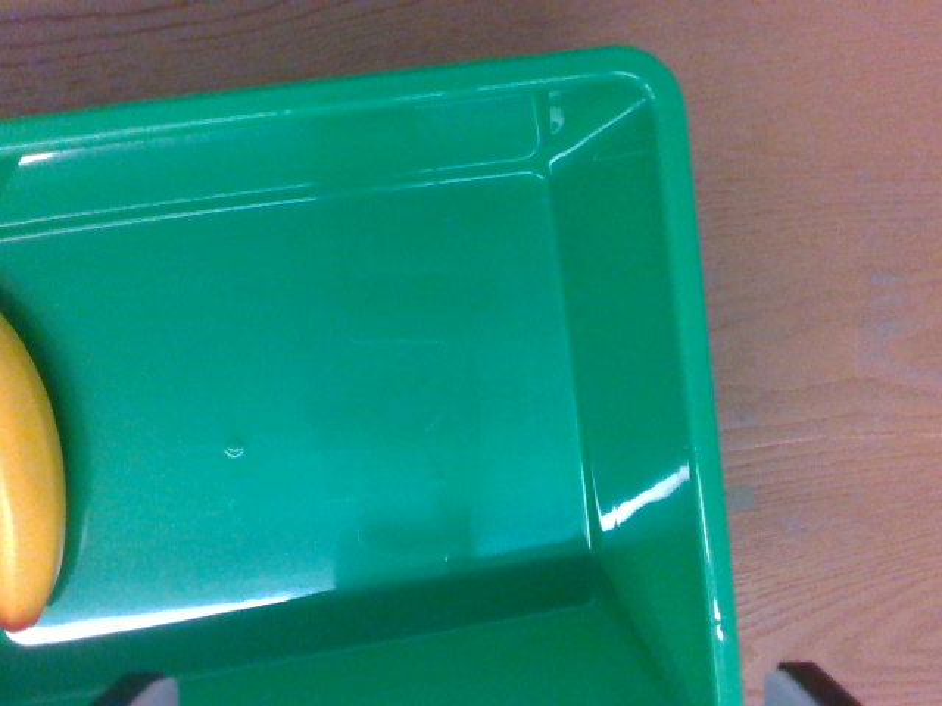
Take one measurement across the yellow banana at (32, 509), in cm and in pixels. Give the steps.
True span ≈ 12.2 cm
Edges: (32, 362), (32, 624)
Span in pixels = 624 − 362 = 262 px
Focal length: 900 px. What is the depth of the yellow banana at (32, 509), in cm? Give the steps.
Distance from the camera = focal length × true span ÷ span in pixels = 900 × 12.2 ÷ 262 = 41.9 cm
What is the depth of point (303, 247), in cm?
43.3
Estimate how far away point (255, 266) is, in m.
0.43
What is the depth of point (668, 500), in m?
0.35
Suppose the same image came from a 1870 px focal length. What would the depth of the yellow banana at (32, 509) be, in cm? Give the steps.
Distance from the camera = focal length × true span ÷ span in pixels = 1870 × 12.2 ÷ 262 = 87.1 cm
